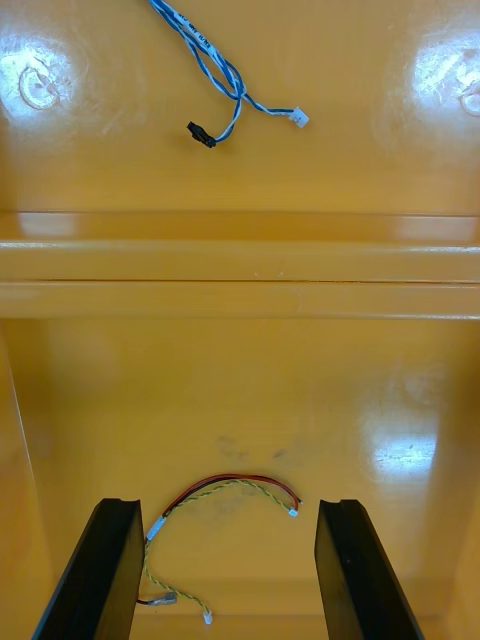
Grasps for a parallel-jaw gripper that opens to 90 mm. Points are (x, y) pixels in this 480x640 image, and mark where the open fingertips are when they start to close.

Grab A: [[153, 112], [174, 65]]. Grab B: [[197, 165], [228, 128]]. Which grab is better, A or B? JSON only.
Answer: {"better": "B", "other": "misses"}

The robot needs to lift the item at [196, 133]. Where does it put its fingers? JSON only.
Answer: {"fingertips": [[185, 162], [220, 112]]}

